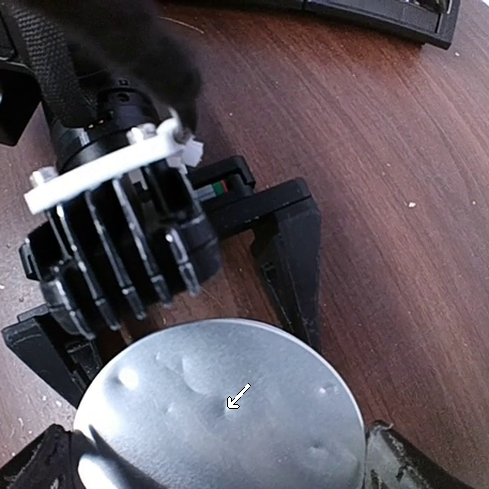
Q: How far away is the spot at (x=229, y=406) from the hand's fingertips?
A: 1.5 cm
